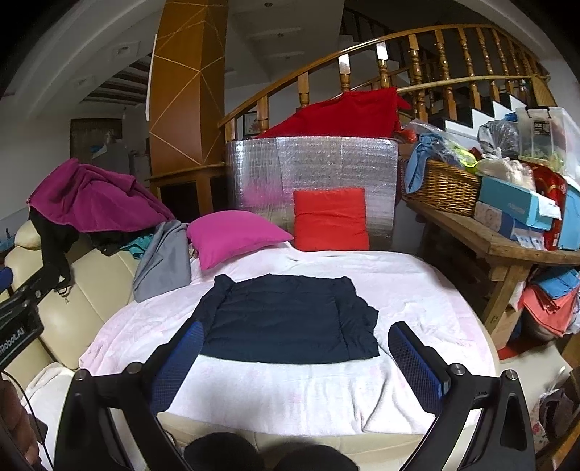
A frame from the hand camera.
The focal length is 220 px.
How much distance separates the camera from the silver foil panel seen at (326, 163)? (Unit: inches) Roughly is fine. Say it as you would aloud. Answer: Forty-seven inches.
I'd like the distance from the camera to the red pillow seen at (330, 221). (Unit: inches) Roughly is fine. Say it as you would aloud. Answer: Forty-six inches.
Answer this for the image: the wicker basket seen at (442, 184) closer to the camera than the dark navy garment seen at (286, 319)? Answer: No.
How far is the red pillow seen at (330, 221) away from the pink pillow seen at (232, 235)? (Unit: inches) Roughly is fine. Say it as you would aloud. Answer: Twenty-one inches.
Depth of the pink pillow seen at (232, 235) from the viewer? (Unit: inches) Roughly is fine. Say it as you would aloud. Answer: Thirty-four inches.
Measure how far the silver foil panel seen at (326, 163) and the white sheet seen at (326, 391) are from each other. (Unit: inches) Roughly is fine. Say it as you would aloud. Answer: Forty-four inches.
Where along the depth axis is the spot at pixel (368, 159), counting from the camera? (Unit: inches) Roughly is fine. Say it as you would aloud. Answer: Forty-four inches.
How far does the camera sit from the white sheet seen at (326, 391)? (Unit: inches) Roughly is fine. Say it as you would aloud. Answer: Sixteen inches.
